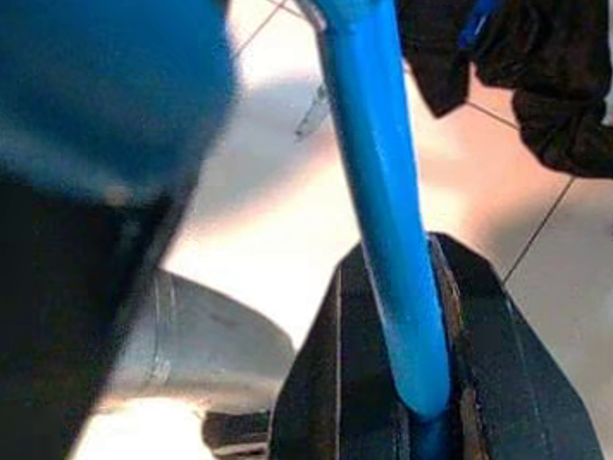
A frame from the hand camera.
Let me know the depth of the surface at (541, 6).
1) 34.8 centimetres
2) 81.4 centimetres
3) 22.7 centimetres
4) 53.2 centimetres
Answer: 2) 81.4 centimetres
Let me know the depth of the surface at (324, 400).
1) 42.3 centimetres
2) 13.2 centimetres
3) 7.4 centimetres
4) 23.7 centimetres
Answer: 3) 7.4 centimetres
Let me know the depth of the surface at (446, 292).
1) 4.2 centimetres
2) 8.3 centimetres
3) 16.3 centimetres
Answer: 2) 8.3 centimetres
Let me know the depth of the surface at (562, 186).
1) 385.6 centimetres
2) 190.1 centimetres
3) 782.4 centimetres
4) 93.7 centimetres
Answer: 4) 93.7 centimetres
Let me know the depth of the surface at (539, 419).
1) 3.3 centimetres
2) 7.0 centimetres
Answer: 2) 7.0 centimetres
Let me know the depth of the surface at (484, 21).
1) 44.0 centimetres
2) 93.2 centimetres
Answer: 2) 93.2 centimetres
